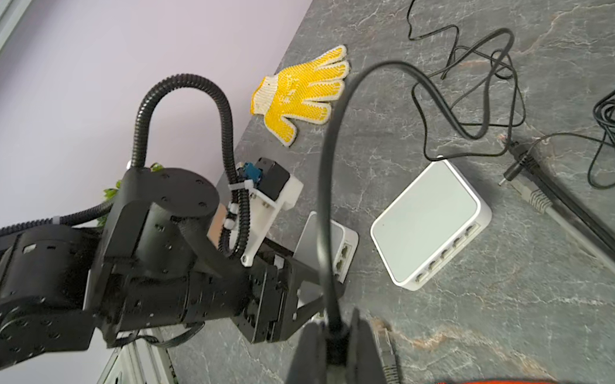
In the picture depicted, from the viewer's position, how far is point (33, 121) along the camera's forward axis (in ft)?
2.027

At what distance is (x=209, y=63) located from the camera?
715mm

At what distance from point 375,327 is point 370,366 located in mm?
331

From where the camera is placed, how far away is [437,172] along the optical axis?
1.206ft

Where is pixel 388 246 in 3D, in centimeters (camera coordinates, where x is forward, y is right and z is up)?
(38.5, 7.9, -4.6)

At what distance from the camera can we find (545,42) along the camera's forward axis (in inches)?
13.53

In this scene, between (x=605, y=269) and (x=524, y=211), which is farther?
(x=524, y=211)

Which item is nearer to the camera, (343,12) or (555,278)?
(555,278)

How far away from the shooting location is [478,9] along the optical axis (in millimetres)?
415

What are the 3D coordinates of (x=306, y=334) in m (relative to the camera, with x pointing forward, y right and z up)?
(0.094, 0.000, -0.028)

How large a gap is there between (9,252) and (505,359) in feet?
1.210

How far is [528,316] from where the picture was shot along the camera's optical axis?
11.79 inches

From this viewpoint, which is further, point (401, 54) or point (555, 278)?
point (401, 54)

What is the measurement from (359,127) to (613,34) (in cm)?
28.1

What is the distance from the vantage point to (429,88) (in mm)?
420

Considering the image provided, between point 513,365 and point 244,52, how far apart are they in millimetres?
635

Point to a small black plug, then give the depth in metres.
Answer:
(335,349), 0.090 metres

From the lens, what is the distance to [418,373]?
352 mm
